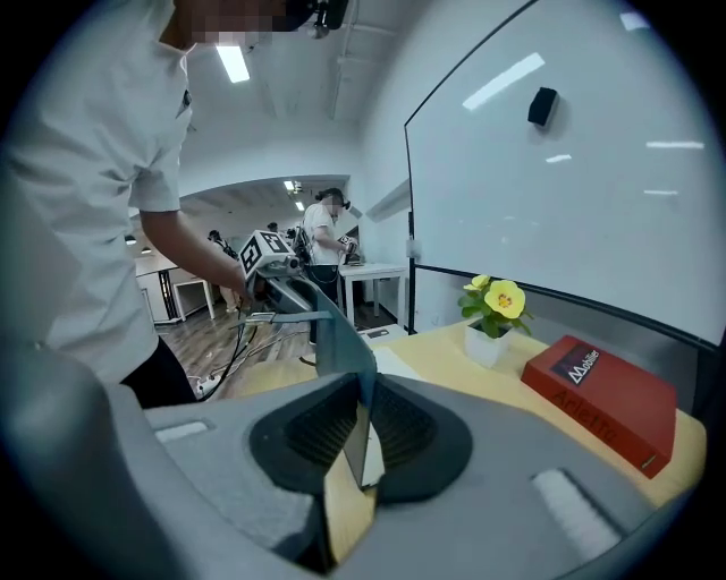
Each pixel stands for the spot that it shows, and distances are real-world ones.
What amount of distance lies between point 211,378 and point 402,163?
2.48 m

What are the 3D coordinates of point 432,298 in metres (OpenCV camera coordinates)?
(0.585, 0.076, 1.341)

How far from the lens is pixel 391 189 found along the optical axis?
1537mm

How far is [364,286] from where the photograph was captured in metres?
2.87

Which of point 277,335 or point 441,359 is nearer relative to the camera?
point 441,359

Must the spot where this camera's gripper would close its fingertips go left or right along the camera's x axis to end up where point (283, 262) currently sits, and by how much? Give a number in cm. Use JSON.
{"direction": "left", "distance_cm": 14.1}

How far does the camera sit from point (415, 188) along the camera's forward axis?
870 mm

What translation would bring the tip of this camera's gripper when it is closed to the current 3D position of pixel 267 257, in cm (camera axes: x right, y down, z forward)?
(-15.1, -10.6, 16.2)

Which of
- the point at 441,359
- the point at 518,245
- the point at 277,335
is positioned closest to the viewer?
the point at 441,359

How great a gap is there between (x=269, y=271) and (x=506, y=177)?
0.68m

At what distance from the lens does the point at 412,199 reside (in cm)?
92.5

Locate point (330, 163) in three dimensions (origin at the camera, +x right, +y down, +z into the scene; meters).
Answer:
(-0.479, -1.998, 2.365)

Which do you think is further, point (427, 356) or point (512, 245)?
point (512, 245)

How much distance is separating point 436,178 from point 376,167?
1.53 meters

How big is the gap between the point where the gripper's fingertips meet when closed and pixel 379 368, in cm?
21.3

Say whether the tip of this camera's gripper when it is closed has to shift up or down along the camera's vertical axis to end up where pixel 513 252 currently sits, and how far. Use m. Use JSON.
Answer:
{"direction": "up", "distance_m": 0.164}

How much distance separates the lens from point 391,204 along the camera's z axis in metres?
1.90

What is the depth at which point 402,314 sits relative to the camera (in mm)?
1663

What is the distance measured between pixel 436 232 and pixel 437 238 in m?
0.03

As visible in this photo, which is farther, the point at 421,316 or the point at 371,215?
the point at 371,215

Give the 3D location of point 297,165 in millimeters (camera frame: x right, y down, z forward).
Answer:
(-984, -1929, 2268)

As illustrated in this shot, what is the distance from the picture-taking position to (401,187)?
142.2cm

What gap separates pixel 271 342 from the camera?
1808 mm

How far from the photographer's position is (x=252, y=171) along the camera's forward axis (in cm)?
212.1

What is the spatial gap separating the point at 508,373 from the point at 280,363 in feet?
1.44

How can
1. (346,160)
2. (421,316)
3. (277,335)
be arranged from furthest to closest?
(346,160) → (277,335) → (421,316)

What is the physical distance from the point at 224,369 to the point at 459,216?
2095 mm
